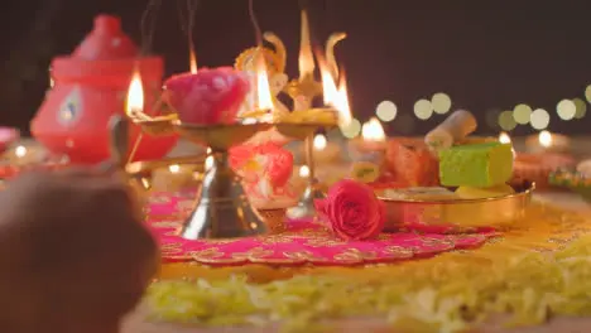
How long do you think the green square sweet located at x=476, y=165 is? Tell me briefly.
Approximately 0.056 m.
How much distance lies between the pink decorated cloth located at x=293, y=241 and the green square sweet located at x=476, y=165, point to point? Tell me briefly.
Straight line: 0.158 m.
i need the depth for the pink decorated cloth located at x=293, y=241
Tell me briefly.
Close to 1.068 m.
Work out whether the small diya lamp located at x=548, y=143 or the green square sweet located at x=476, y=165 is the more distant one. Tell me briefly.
The small diya lamp, by depth.
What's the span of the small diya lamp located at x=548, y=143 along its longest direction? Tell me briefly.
Approximately 0.046 m.
